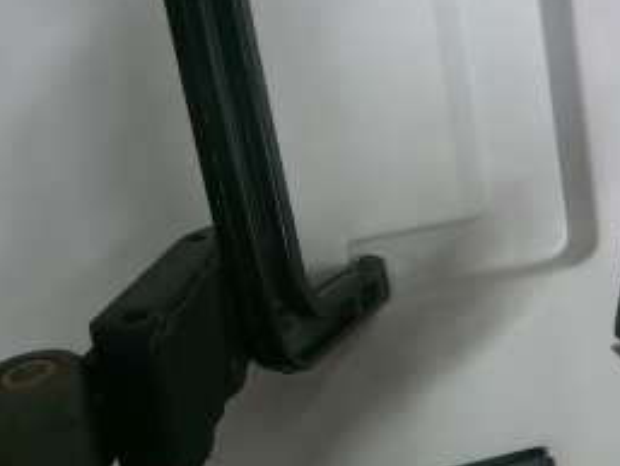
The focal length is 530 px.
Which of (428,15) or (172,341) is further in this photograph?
(428,15)

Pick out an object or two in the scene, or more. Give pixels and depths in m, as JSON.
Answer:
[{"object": "white lid", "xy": [384, 105], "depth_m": 0.116}]

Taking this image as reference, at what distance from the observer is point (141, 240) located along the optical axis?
4.77 inches

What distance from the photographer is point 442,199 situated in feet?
0.389

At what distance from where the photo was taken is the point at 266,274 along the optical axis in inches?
3.04

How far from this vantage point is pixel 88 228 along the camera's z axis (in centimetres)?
12.1

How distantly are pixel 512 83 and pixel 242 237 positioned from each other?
7.7cm

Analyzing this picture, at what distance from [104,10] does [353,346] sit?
0.090 meters

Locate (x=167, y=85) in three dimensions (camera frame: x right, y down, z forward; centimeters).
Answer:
(-3.0, -3.1, 11.7)

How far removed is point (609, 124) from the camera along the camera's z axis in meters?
0.113

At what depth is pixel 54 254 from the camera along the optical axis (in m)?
0.122

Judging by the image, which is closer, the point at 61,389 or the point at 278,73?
the point at 61,389

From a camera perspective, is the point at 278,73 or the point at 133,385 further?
the point at 278,73

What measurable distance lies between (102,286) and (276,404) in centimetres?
4.7

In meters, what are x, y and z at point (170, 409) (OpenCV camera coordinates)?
(-0.017, 0.022, 0.067)

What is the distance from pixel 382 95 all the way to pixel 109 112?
0.191ft

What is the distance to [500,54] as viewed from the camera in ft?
0.376

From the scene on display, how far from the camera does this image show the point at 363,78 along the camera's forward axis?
11.6cm
